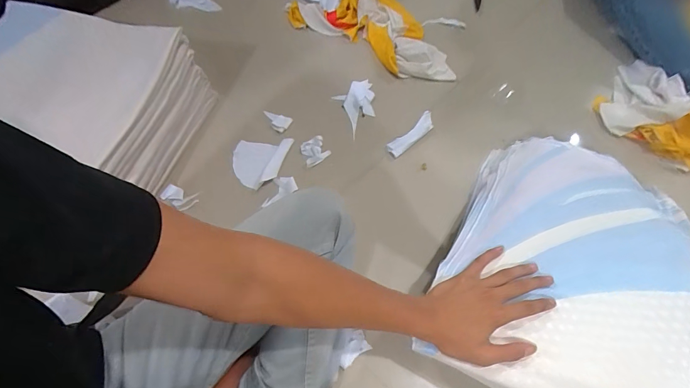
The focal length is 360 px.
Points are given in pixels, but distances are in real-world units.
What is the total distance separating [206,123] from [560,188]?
0.919 metres

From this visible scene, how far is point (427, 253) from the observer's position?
0.666 metres

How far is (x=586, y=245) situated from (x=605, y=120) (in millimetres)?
441

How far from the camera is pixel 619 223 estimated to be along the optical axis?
0.512 meters

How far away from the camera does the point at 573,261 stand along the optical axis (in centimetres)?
48.8

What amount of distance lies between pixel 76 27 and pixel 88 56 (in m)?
0.118

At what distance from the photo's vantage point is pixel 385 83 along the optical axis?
0.868 metres

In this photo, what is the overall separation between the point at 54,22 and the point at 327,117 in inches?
23.92

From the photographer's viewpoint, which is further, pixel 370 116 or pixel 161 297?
pixel 370 116

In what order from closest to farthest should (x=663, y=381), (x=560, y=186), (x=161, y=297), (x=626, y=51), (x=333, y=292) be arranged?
(x=161, y=297)
(x=333, y=292)
(x=663, y=381)
(x=560, y=186)
(x=626, y=51)

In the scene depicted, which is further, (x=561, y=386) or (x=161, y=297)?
(x=561, y=386)

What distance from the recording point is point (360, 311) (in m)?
0.379

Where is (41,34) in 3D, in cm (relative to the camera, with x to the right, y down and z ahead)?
(-62.7, -32.9, 76.8)

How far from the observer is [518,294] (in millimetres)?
463

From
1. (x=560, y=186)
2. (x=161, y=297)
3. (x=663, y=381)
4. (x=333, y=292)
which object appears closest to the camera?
(x=161, y=297)

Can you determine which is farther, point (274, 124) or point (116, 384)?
point (274, 124)

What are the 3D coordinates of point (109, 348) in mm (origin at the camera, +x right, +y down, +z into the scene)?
(-294, 193, 455)

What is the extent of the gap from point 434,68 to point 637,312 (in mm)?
625

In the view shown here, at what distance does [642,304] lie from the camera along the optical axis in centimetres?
45.9

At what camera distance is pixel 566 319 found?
452 mm

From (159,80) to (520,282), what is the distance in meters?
0.778

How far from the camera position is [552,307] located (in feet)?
1.504

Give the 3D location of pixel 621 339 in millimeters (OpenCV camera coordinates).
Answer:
(341, 179, 437)
